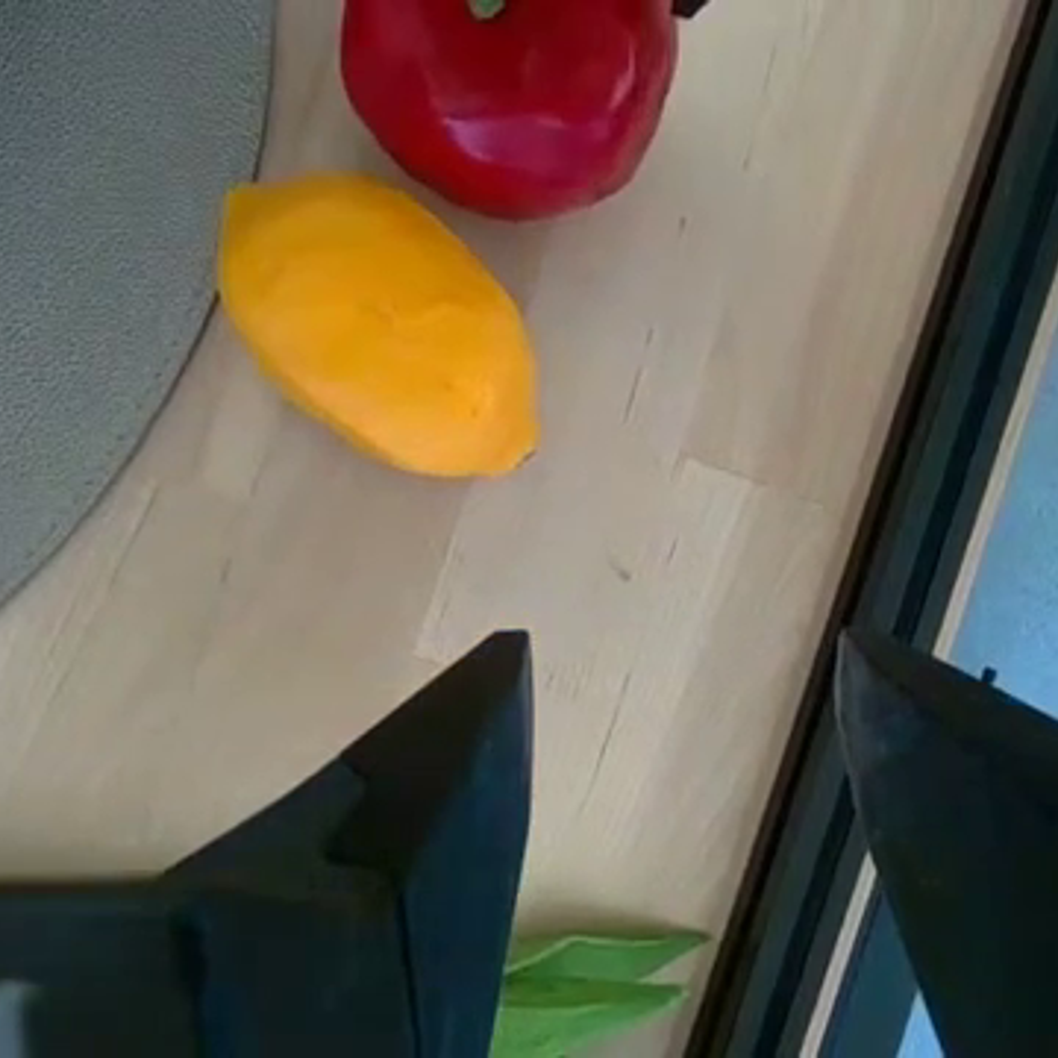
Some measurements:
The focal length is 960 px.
### Determine the physical width of the orange-yellow fruit. Give it in inches. Leave out the unit.
2

### Quick question, how long is the orange-yellow fruit in inches? Leave out the unit.
3

